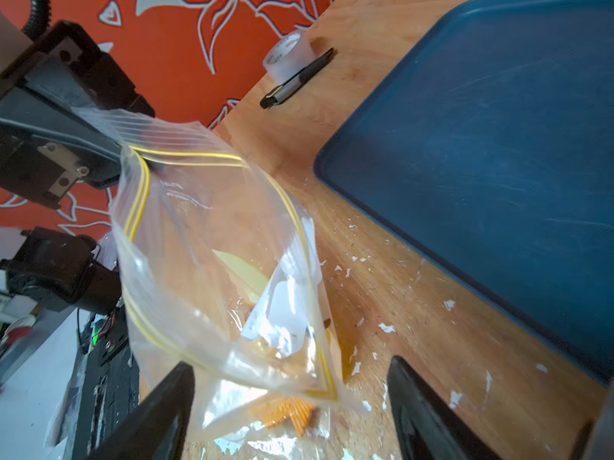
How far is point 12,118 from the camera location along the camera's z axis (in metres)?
0.125

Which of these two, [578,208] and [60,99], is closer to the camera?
[60,99]

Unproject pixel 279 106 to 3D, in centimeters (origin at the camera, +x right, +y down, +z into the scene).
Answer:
(-5.2, -21.4, 47.1)

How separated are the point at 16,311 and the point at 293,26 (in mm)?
945

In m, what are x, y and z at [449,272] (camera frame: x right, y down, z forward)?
(0.094, 0.026, 0.179)

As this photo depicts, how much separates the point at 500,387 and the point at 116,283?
1.551 ft

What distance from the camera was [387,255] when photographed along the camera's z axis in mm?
222

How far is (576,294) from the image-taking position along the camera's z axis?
151 mm

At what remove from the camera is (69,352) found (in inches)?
16.75

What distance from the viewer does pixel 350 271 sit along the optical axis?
232 mm

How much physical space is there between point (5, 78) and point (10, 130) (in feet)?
0.099

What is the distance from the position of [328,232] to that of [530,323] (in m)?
0.161

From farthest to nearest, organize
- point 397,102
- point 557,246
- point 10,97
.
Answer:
point 397,102 > point 557,246 > point 10,97

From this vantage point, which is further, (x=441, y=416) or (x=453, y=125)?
(x=453, y=125)

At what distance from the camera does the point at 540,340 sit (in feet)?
0.466

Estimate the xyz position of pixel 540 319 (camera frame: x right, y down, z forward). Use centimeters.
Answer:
(13.0, 4.7, 15.3)

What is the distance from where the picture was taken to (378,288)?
212mm

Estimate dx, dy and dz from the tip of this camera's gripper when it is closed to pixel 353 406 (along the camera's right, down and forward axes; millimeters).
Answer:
(36, 62, 82)

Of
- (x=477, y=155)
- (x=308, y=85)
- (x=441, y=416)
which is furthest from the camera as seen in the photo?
(x=308, y=85)

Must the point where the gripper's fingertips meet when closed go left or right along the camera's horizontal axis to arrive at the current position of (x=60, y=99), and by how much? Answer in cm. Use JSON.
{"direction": "left", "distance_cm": 12.7}

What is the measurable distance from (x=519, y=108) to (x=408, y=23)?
0.245m

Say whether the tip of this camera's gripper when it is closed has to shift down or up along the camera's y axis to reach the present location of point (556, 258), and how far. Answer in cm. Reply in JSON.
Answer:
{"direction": "up", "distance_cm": 3.3}

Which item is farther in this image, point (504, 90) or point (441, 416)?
point (504, 90)

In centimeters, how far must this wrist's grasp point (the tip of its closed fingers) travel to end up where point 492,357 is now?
13.0

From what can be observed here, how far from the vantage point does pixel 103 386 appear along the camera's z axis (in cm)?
33.4

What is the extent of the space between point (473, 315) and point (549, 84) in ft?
0.616

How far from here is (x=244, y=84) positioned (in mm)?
624
